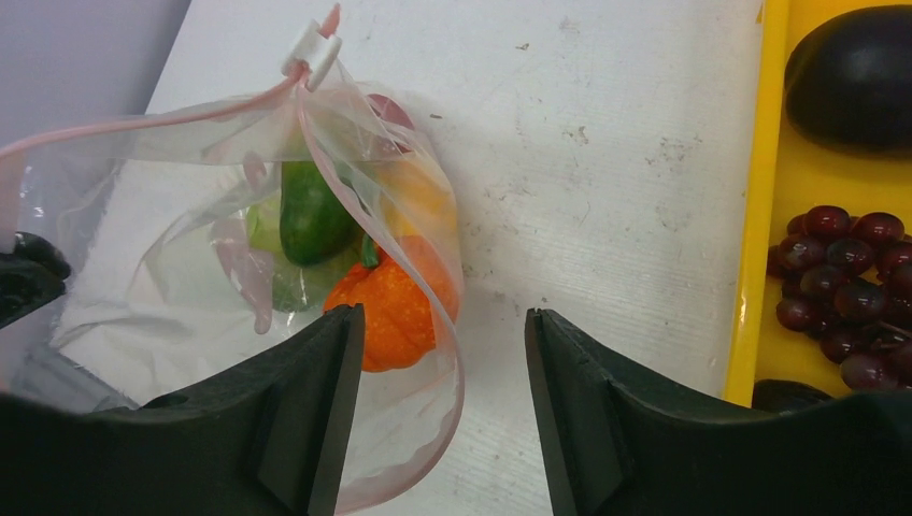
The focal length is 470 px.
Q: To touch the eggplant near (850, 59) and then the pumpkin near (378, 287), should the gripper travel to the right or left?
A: left
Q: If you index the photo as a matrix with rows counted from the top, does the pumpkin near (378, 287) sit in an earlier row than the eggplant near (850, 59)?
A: no
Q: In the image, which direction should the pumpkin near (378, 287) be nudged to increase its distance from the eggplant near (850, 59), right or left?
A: left
